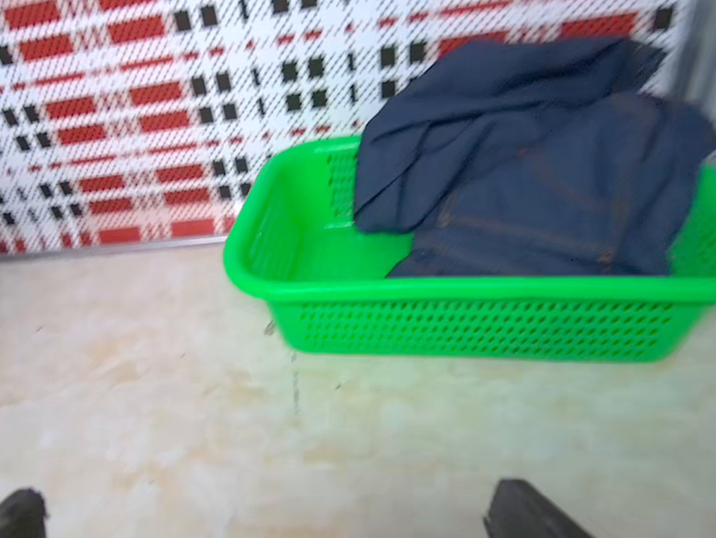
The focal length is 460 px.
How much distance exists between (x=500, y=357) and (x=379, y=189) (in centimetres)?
19.6

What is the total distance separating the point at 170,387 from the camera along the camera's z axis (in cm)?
39.1

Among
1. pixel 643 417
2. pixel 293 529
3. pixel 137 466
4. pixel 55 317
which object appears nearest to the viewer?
pixel 293 529

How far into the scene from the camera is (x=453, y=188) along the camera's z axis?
0.522m

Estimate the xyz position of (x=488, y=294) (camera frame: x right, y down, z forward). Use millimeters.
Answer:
(80, 15, 324)

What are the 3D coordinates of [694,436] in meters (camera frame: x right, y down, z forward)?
(0.211, 0.101, 0.354)

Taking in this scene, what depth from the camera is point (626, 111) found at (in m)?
0.451

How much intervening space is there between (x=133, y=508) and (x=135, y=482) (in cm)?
1.9

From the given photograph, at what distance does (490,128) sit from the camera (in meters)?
0.509

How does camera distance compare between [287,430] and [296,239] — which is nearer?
[287,430]

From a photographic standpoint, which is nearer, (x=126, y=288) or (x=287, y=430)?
(x=287, y=430)

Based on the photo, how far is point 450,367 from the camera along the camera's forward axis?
404 mm

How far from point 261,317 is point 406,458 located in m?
0.195

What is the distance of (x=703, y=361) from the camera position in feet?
1.326

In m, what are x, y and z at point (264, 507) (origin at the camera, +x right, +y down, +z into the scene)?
(-0.065, 0.150, 0.308)

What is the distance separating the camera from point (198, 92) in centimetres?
52.6

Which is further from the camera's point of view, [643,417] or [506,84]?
[506,84]

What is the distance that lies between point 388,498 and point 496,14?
0.444 m

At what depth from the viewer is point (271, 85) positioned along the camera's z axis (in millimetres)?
530

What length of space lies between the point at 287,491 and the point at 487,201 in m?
0.322

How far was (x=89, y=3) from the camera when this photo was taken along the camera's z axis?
0.460 m

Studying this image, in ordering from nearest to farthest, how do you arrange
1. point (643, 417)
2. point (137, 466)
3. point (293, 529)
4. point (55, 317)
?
point (293, 529) → point (137, 466) → point (643, 417) → point (55, 317)

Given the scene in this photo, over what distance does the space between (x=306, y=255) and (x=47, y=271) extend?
0.355m
